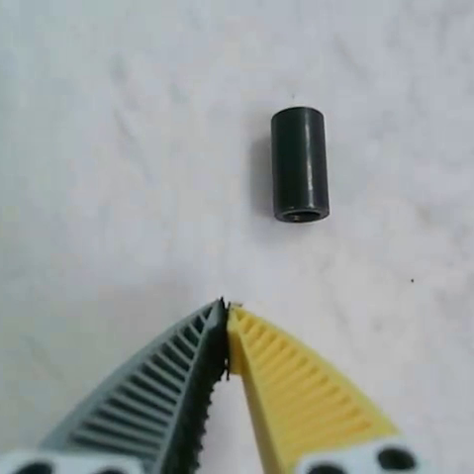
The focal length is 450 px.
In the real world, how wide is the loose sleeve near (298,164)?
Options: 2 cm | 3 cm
2 cm
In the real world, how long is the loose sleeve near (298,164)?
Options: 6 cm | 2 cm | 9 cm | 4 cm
4 cm
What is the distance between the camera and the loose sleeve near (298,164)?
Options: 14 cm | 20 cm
14 cm
